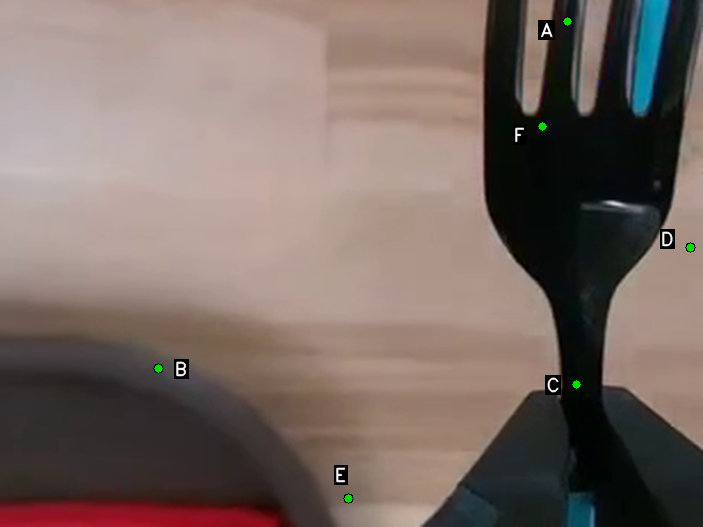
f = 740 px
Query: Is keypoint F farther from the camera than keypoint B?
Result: No.
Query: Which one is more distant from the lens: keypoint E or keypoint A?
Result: Keypoint E.
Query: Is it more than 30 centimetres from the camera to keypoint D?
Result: No.
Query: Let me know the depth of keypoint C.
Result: Approximately 9.9 centimetres.
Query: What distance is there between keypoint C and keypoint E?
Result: Approximately 12.7 centimetres.
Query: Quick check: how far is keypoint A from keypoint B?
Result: Approximately 13.6 centimetres.
